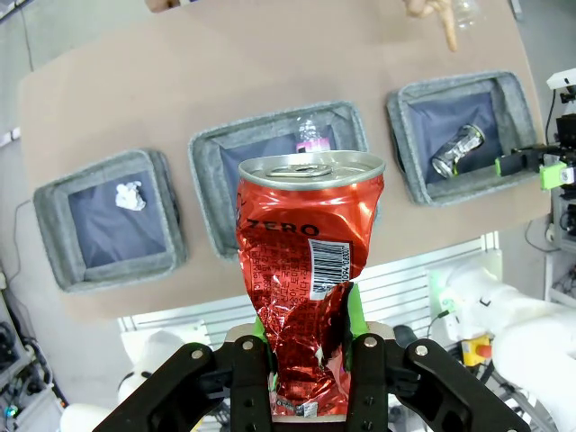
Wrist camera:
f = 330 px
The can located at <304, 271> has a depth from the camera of 4.3 in.
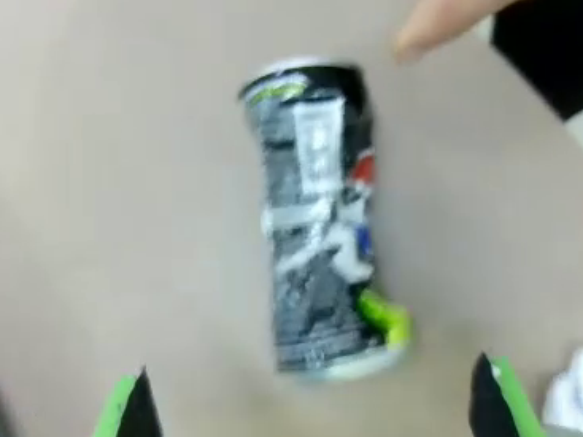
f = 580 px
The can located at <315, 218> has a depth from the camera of 7.9 in.
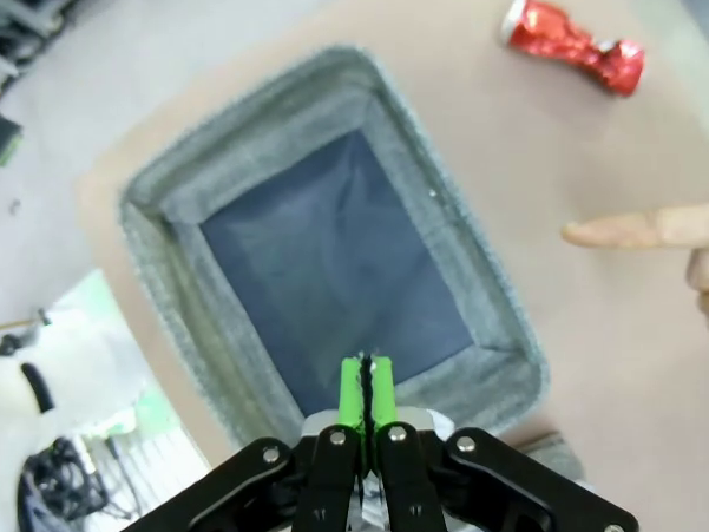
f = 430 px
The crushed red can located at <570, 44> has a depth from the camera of 11.5 in.
